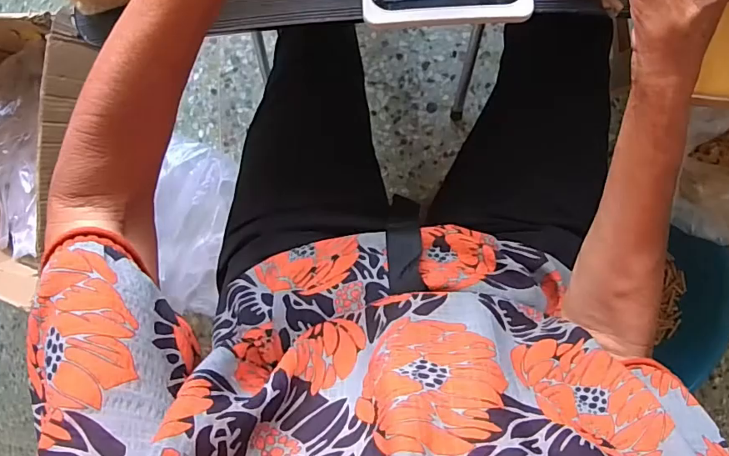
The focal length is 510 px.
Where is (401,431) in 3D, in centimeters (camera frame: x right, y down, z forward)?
(1.4, 8.8, 20.9)

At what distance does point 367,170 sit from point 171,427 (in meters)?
0.46

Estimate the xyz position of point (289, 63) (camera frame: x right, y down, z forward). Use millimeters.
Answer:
(-93, -194, 589)

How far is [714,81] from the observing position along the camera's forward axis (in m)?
0.44

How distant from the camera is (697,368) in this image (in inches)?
33.98

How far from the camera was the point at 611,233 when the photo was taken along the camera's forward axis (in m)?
0.32

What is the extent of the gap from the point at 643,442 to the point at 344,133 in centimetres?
46.8

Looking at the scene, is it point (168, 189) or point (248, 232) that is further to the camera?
point (168, 189)

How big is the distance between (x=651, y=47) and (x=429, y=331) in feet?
0.68

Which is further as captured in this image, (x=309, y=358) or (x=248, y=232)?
(x=248, y=232)

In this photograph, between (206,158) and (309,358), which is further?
(206,158)

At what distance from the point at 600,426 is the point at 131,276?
0.27 meters

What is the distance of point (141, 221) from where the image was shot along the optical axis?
0.995ft

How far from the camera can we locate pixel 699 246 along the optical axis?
2.712 ft

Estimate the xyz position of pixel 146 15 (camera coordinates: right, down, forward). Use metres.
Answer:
(-0.113, -0.101, 0.225)

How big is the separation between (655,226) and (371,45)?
71.1 centimetres

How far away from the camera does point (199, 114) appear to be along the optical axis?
3.103 ft

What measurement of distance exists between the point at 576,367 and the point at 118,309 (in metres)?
0.27

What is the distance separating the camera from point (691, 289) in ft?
2.81

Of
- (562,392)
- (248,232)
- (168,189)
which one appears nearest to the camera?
(562,392)

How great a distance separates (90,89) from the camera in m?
0.24

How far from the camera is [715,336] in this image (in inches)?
32.15

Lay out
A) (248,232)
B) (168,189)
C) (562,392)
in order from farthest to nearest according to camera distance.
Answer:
(168,189) > (248,232) > (562,392)
